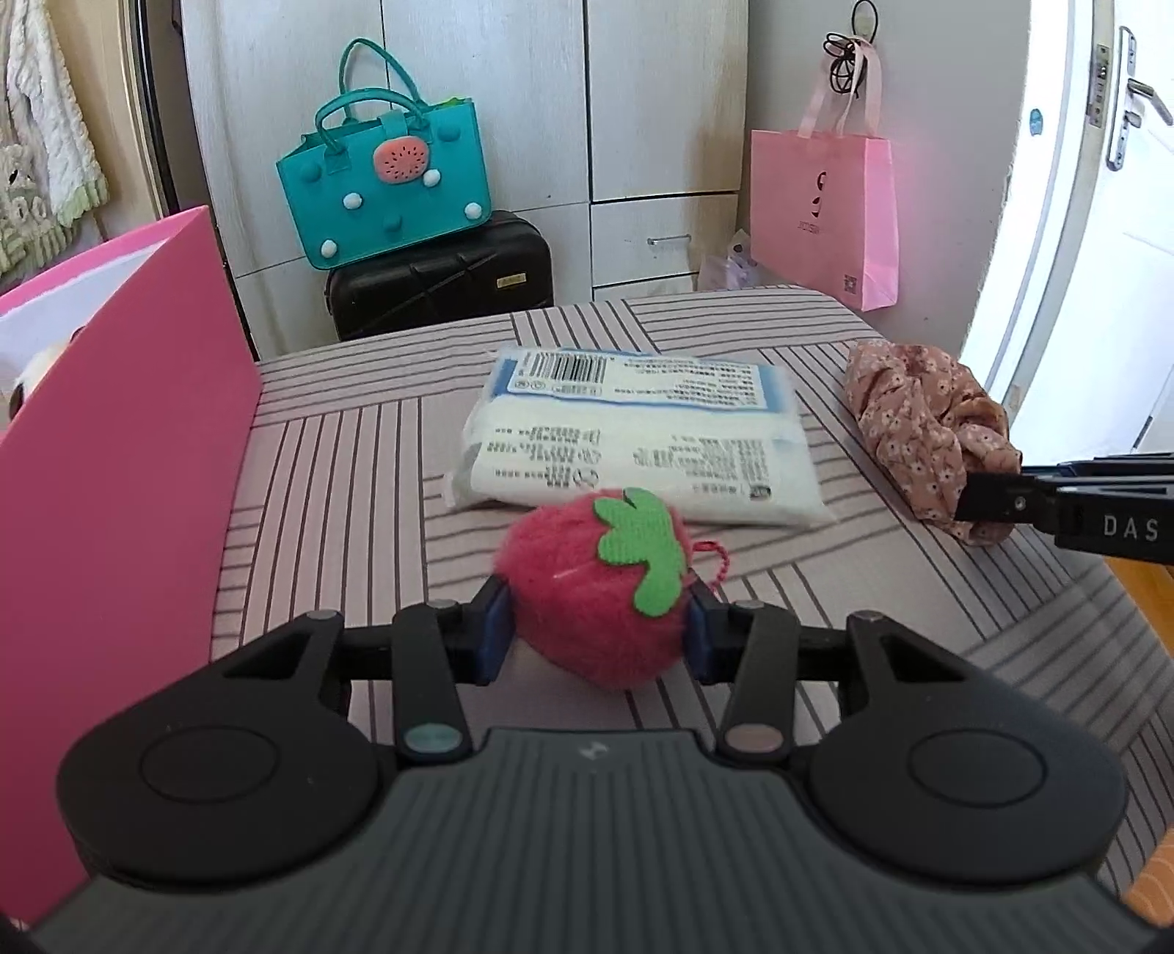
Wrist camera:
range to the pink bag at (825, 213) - 70.5 centimeters
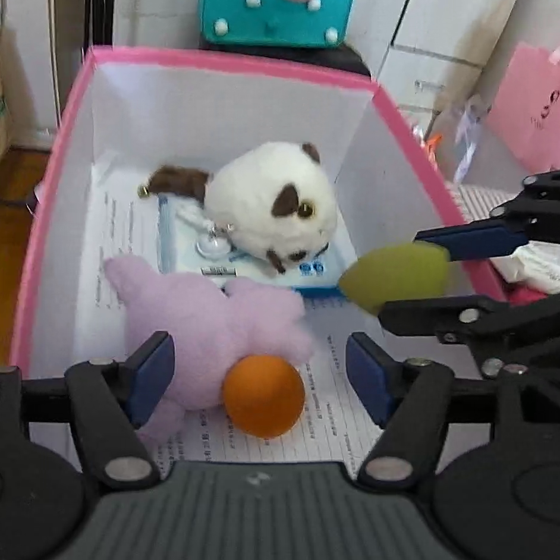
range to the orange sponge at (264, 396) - 19.1 centimeters
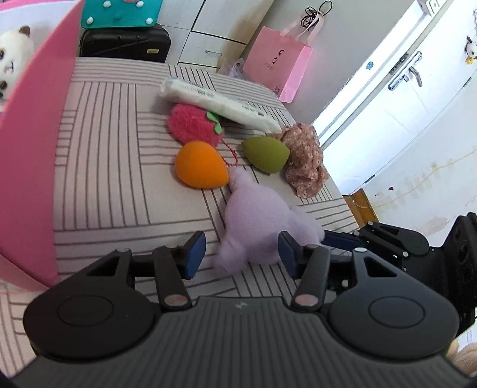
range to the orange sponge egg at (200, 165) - 17.5 centimeters
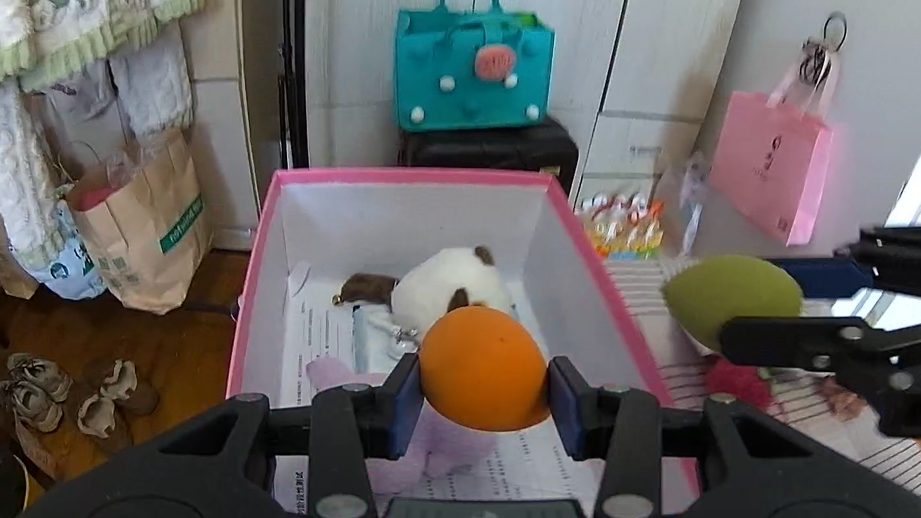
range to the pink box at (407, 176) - 32.3 centimeters
